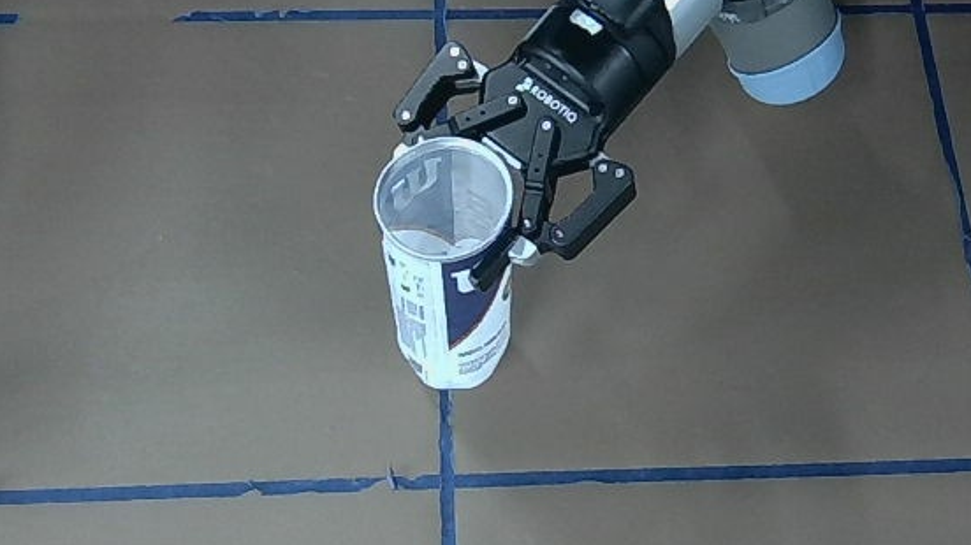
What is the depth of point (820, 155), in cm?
95.9
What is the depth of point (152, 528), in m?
0.813
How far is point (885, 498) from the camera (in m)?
0.845
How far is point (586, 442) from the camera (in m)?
0.850
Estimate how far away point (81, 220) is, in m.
0.907
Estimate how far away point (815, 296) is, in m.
0.909
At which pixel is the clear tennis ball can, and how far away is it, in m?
(442, 201), 0.741 m
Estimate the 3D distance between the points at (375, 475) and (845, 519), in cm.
32.5
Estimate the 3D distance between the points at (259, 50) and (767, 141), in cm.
41.2
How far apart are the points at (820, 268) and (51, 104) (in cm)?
60.5
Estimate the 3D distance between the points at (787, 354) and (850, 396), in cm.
5.4
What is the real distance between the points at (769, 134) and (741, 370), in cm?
20.7
